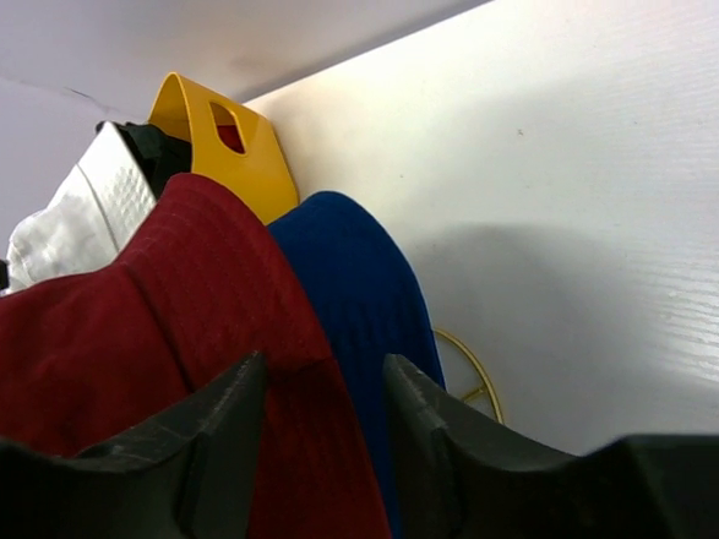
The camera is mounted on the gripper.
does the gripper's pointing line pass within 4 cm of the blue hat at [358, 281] Yes
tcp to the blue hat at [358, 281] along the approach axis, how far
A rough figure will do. 0.04 m forward.
